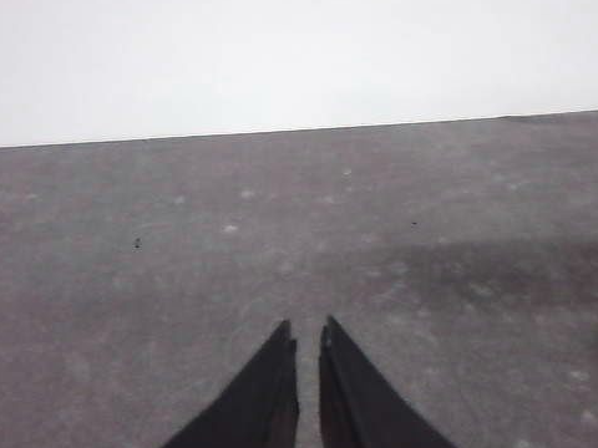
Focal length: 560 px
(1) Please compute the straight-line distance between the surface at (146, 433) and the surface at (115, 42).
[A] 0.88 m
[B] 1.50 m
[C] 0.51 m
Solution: [C]
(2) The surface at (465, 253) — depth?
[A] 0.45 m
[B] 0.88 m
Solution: [A]
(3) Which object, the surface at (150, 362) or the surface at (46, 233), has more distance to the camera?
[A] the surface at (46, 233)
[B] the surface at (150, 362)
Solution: [A]
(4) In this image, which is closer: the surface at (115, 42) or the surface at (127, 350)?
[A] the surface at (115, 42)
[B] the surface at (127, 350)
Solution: [B]
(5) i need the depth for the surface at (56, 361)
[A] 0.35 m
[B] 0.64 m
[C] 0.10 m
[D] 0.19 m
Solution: [A]
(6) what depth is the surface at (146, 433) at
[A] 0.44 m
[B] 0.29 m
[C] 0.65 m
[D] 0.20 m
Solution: [B]
